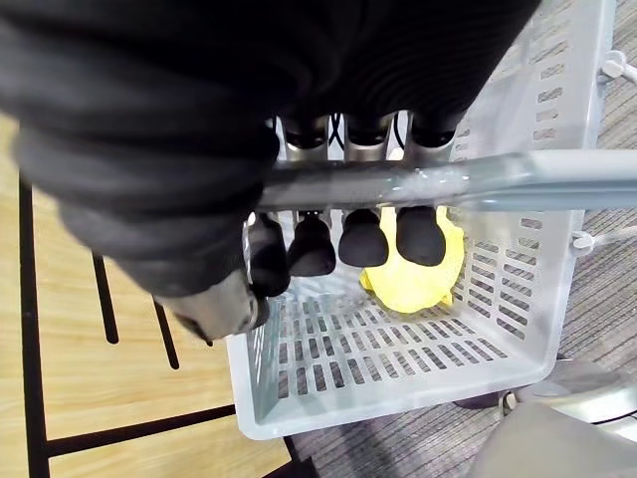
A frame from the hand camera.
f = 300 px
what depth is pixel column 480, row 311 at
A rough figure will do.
Close to 0.33 meters.

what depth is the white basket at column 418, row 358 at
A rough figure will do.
Close to 0.29 meters.

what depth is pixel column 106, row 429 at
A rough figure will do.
Close to 0.39 meters.

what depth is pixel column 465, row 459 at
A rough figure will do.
Close to 0.57 meters.

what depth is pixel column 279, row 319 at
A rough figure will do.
Close to 0.35 meters.

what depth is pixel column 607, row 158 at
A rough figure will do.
Close to 0.09 meters.

